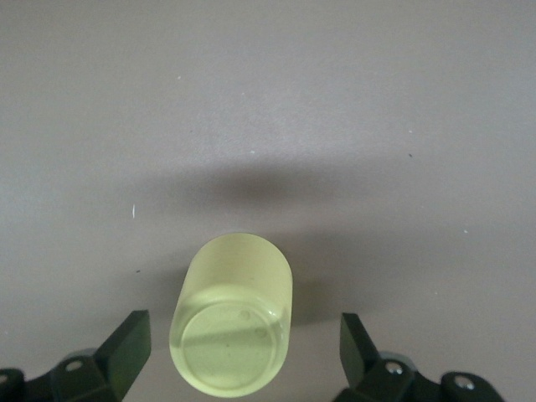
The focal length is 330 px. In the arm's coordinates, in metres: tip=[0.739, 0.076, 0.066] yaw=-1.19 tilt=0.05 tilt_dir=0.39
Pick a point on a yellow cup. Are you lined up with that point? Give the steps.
Yellow cup: at (234, 318)
Spot straight below the gripper: (248, 320)
Offset right in the picture ≈ -0.006 m
Offset up in the picture ≈ 0.010 m
Picture right, in the arm's axes = (cos(yaw), sin(yaw)) = (cos(-1.19), sin(-1.19)) = (0.372, -0.928)
Picture up, in the arm's axes = (-sin(yaw), cos(yaw)) = (0.928, 0.372)
Move = offset right × picture right + offset up × picture up = -0.006 × (0.372, -0.928) + 0.010 × (0.928, 0.372) = (0.007, 0.009) m
Target = tip + move = (0.739, 0.076) + (0.007, 0.009) = (0.746, 0.085) m
Distance to move = √(0.007² + 0.009²) = 0.011 m
Lined up (within 0.02 m)? 0.011 < 0.02, so yes
